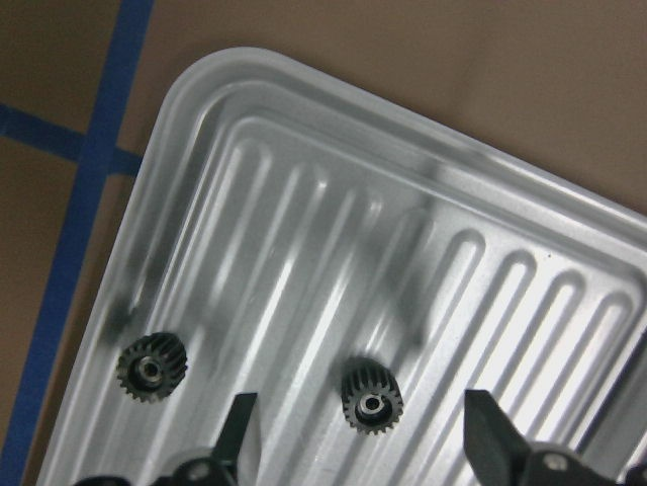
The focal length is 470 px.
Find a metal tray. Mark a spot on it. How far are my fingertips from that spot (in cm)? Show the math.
Where the fingertips would meet: at (360, 412), depth ≈ 16.0 cm
Metal tray: at (208, 76), depth ≈ 14.8 cm
Ahead = object depth - fingertip depth = 14.8 - 16.0 = -1.2 cm
Right of the fingertips ≈ -4.9 cm
Down from the fingertips ≈ -11.0 cm
Total distance = √(ahead² + right² + down²) = √((-1.2)² + (-4.9)² + (-11.0)²) = 12.1 cm
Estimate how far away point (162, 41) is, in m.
0.152
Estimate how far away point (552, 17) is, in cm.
15.4
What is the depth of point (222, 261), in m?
0.165
